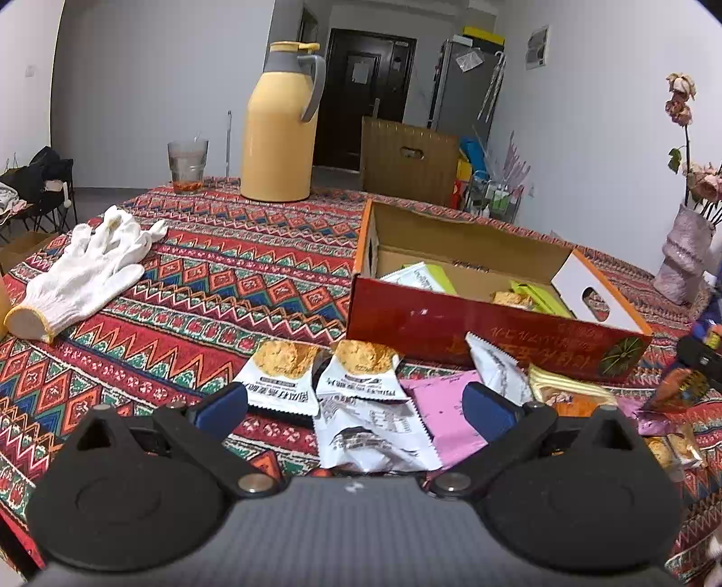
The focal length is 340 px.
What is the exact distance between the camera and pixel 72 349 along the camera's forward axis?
0.21 meters

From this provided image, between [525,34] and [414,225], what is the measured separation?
2652 millimetres

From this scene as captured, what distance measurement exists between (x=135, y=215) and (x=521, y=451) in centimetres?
61.1

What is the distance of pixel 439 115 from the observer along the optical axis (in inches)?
102.53

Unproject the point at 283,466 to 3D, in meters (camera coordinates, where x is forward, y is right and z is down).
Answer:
(0.180, -0.043, 0.097)

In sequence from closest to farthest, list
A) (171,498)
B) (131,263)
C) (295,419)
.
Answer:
(171,498) → (295,419) → (131,263)

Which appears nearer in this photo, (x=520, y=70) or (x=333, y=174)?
(x=520, y=70)

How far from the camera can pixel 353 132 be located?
4.34 m

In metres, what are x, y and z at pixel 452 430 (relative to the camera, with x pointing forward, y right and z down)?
(0.197, 0.062, 0.082)

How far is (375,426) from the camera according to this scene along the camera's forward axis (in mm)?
194

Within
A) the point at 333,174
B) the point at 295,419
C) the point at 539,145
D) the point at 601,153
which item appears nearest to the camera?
the point at 295,419

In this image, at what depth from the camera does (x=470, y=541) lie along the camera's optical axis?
4.3cm

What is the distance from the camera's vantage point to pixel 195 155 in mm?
559

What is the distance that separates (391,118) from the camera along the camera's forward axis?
4.19 metres

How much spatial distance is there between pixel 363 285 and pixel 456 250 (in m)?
0.26

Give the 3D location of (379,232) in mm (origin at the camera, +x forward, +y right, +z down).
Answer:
(456, 32, -95)

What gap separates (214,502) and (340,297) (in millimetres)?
304

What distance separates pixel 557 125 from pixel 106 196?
3896 mm

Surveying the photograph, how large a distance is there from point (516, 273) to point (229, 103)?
272.8 centimetres

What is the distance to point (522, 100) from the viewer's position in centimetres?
191.2

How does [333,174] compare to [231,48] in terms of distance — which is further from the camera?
[333,174]

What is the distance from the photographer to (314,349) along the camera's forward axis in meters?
0.25

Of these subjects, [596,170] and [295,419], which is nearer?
[295,419]
